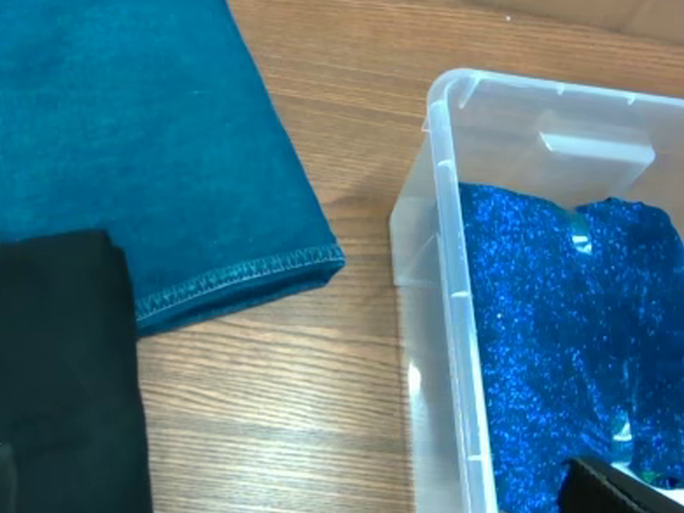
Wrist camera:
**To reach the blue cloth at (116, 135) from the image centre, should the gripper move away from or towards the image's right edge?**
Away from

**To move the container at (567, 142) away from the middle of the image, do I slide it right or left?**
Right

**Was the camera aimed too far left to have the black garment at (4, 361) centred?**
No

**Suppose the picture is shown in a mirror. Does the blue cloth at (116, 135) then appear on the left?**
No

